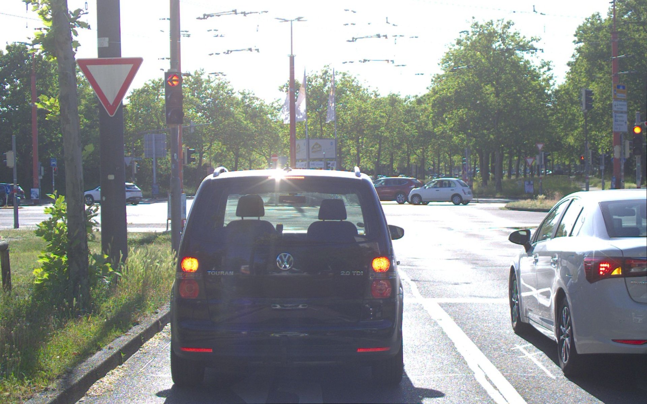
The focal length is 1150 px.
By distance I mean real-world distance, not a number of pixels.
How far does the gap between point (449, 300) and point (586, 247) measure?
6.29m

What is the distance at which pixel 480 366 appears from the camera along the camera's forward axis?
379 inches

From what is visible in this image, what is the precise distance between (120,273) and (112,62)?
3075 mm

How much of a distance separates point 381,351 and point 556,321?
9.23 ft

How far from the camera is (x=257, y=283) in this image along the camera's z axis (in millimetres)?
7680

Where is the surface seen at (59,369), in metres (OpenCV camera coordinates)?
(-1.90, 1.23, 8.36)

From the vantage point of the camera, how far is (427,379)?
9139 millimetres

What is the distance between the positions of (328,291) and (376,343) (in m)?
0.49

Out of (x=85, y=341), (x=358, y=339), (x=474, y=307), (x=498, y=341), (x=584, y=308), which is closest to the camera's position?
(x=358, y=339)

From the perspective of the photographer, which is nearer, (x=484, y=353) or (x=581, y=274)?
(x=581, y=274)

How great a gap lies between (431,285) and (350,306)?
31.2 feet

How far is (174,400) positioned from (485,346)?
3.85m

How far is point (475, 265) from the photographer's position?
22.2m

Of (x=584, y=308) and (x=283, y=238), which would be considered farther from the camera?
(x=283, y=238)

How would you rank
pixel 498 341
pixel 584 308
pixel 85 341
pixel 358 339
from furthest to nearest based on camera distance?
pixel 498 341, pixel 85 341, pixel 584 308, pixel 358 339

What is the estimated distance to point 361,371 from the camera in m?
8.31

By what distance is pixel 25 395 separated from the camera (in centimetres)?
746

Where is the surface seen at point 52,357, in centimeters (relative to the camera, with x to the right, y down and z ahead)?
(-208, 123, 892)

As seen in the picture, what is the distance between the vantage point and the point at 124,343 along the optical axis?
33.2 feet

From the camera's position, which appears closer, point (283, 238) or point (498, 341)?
point (283, 238)

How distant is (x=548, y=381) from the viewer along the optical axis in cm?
890

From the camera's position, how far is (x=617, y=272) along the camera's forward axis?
8320mm

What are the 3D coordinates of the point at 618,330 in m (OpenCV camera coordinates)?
(2.12, 0.94, 8.22)
